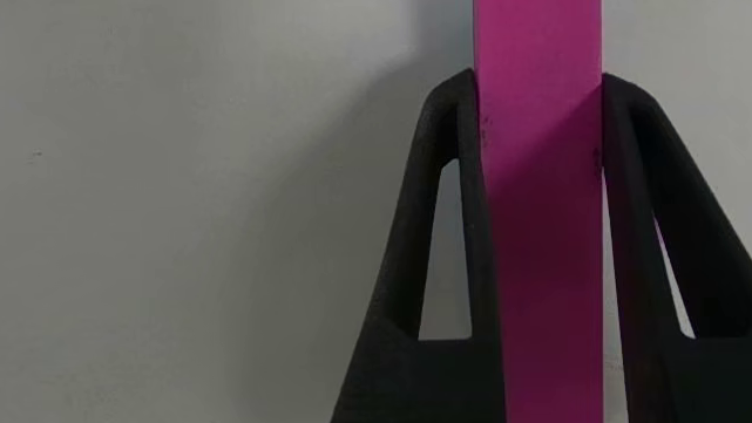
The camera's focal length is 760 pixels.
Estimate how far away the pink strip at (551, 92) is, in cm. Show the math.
True size ≈ 1.9 cm
Edge pixels: (479, 94), (599, 92)
Size in pixels = √((599 - 479)² + (94 - 92)²) = 120 px
Distance from the camera = focal length · true size / size in pixels = 760 · 1.9 / 120 = 12.0 cm
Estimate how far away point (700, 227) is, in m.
0.10
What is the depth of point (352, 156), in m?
0.13
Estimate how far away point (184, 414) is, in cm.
12.0
